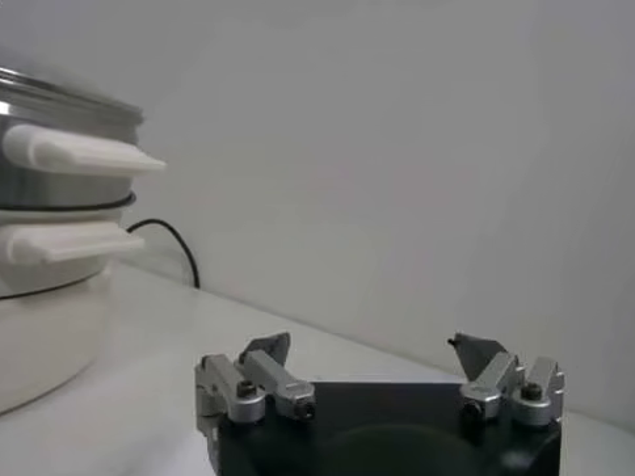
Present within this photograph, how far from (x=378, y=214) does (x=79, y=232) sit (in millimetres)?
336

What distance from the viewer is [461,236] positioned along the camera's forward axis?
50.2 centimetres

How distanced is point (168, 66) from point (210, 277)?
304 mm

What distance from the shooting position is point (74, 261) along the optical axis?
0.328 m

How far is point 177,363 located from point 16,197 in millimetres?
215

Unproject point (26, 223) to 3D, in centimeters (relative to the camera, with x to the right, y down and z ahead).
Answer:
(-17.5, -0.9, 27.7)

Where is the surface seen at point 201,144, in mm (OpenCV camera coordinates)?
(-161, -130, 627)

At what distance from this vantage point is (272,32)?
22.73 inches

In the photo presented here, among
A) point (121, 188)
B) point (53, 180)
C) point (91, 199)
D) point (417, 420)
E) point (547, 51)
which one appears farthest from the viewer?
point (547, 51)

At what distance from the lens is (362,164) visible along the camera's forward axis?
548mm

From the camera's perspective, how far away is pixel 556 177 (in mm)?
458

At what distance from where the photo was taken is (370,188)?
543 mm

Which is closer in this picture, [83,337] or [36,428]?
[36,428]

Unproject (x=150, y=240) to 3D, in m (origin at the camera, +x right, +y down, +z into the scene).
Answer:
(-0.247, 0.004, 0.668)

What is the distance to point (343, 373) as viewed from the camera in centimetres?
46.6

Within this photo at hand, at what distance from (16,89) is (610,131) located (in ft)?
1.667

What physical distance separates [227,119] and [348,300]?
0.975ft

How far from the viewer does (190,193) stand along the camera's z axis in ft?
2.091

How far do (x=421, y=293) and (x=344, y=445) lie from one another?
16.29 inches

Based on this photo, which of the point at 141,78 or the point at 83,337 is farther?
the point at 141,78

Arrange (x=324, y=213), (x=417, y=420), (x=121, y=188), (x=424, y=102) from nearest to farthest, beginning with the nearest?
(x=417, y=420), (x=121, y=188), (x=424, y=102), (x=324, y=213)

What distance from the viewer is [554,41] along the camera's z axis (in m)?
0.449

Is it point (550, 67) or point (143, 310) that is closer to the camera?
point (550, 67)
